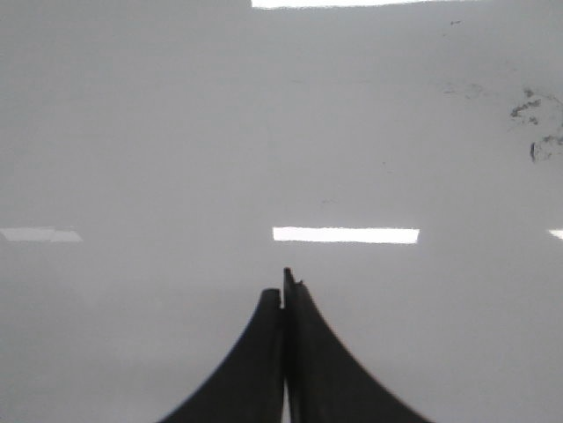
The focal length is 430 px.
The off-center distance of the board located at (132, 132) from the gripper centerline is 12 centimetres to the left.
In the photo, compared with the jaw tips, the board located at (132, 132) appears higher.
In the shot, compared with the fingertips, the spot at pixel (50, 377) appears lower.
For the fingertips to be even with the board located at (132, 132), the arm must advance 26 centimetres.
